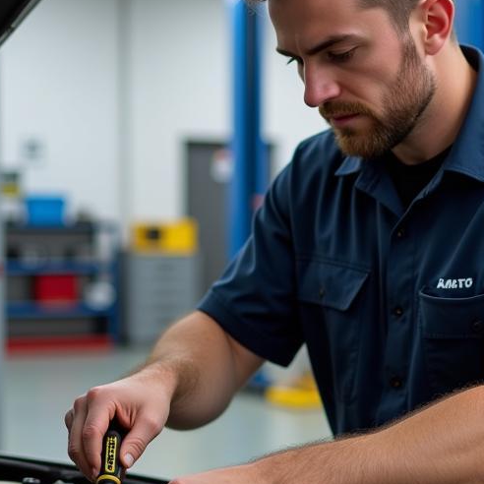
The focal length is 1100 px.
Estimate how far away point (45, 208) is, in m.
9.586
